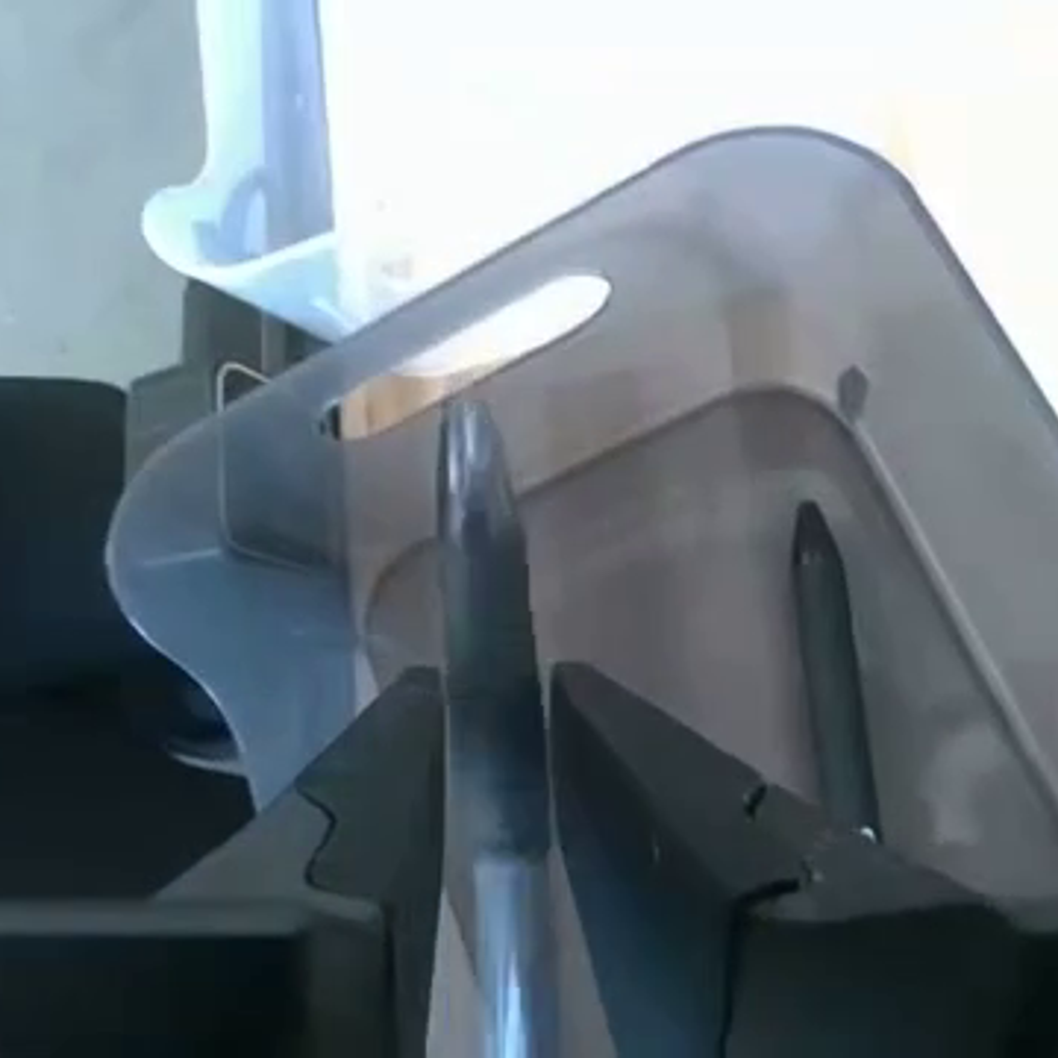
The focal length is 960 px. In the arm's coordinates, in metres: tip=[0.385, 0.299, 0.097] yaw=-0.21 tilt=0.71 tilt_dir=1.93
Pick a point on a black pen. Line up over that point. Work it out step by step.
Black pen: at (824, 603)
Where the gripper would land: (499, 694)
Gap right in the picture ≈ 0.033 m
Gap up in the picture ≈ 0.021 m
Picture right, in the arm's axes = (cos(yaw), sin(yaw)) = (cos(-0.21), sin(-0.21)) = (0.978, -0.208)
Picture up, in the arm's axes = (-sin(yaw), cos(yaw)) = (0.208, 0.978)
Move = gap right · picture right + gap up · picture up = 0.033 · (0.978, -0.208) + 0.021 · (0.208, 0.978) = (0.037, 0.014) m
Goal = tip + move = (0.385, 0.299) + (0.037, 0.014) = (0.422, 0.313) m
Length of the move = √(0.037² + 0.014²) = 0.040 m
Lined up already (within 0.02 m)? 0.040 ≥ 0.02, so no
